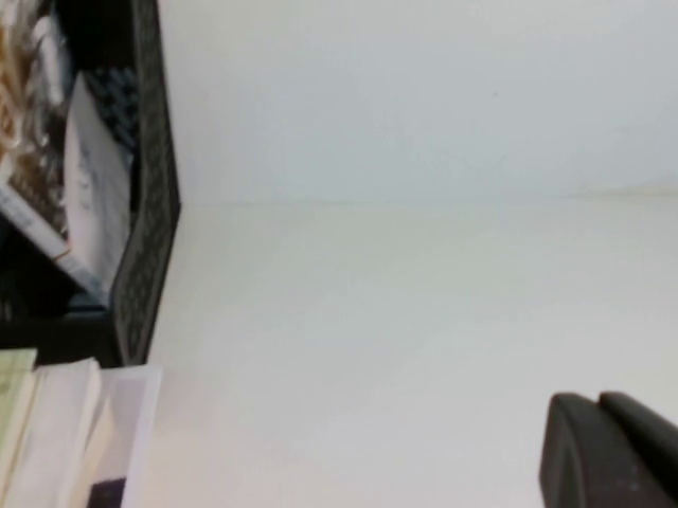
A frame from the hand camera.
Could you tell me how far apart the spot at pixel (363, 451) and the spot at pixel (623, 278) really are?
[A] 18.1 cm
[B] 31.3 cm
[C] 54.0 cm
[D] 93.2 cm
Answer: [B] 31.3 cm
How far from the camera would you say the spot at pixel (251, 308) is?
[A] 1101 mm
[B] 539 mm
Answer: [B] 539 mm
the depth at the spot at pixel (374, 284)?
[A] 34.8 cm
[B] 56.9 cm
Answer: [B] 56.9 cm
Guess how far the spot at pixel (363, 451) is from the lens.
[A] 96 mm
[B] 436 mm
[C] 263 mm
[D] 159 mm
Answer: [B] 436 mm
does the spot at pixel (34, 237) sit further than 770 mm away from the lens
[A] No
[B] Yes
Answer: [A] No
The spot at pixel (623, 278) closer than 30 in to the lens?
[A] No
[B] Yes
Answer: [B] Yes
